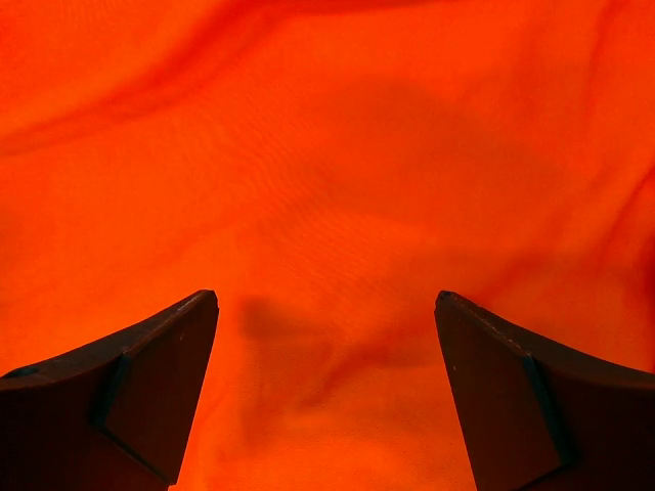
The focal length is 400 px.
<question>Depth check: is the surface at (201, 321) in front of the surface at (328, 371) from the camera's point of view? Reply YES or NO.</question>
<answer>YES</answer>
